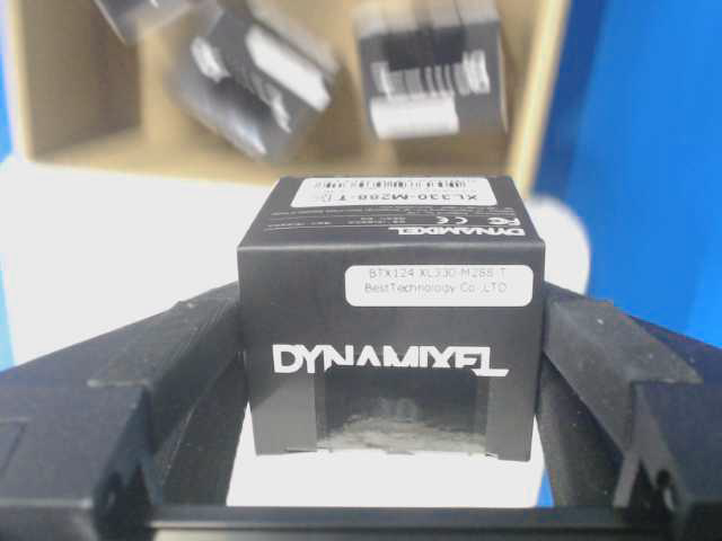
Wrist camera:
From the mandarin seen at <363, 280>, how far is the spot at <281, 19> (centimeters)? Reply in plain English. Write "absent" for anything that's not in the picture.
absent
Dynamixel box visible? (Y/N)
Y
Need the farther of the spot at <641, 346> and the spot at <47, 167> from the camera. Reply in plain English.
Measured from the camera, the farther of the spot at <641, 346> and the spot at <47, 167> is the spot at <47, 167>.
